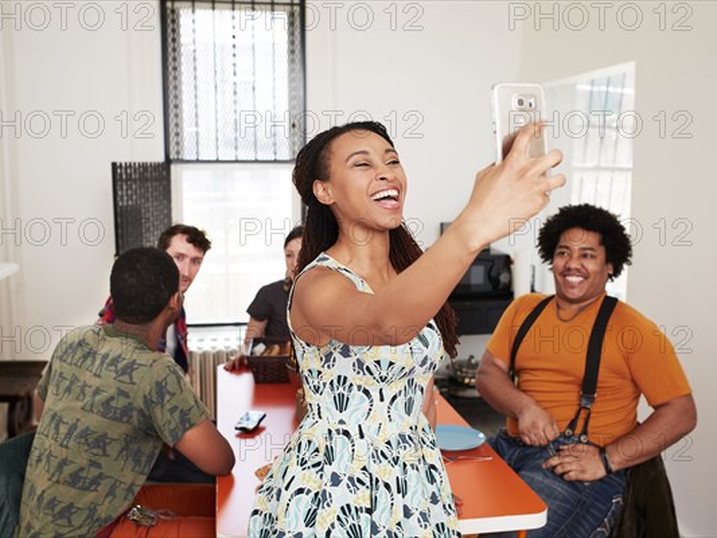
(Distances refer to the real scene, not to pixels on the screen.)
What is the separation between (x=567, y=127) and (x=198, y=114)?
212cm

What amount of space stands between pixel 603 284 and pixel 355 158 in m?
1.48

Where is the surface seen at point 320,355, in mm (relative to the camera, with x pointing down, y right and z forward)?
(147, -64, 1406)

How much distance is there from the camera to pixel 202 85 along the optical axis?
476 centimetres

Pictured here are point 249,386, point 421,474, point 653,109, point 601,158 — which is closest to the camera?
point 421,474

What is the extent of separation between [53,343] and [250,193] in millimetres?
1431

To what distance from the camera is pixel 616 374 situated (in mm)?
2527

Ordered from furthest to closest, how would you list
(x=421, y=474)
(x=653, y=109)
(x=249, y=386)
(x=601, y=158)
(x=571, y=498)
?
(x=601, y=158) → (x=653, y=109) → (x=249, y=386) → (x=571, y=498) → (x=421, y=474)

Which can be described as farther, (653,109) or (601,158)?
(601,158)

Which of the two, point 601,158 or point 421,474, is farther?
point 601,158

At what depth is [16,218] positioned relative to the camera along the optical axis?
15.2ft

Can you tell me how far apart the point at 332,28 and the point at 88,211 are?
69.0 inches

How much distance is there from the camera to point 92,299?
15.6 feet

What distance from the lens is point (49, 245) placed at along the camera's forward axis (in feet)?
15.4

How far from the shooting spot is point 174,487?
233 cm

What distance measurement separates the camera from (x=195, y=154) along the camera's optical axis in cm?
483

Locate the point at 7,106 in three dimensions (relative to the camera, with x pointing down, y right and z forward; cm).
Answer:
(-89, -193, 458)

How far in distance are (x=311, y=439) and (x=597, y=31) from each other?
3253 millimetres

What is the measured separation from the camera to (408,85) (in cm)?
495

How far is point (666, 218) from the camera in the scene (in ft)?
11.3

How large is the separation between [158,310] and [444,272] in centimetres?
130

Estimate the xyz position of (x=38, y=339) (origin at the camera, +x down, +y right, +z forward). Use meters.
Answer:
(0.40, -1.83, 4.75)

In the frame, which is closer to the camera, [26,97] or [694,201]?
[694,201]
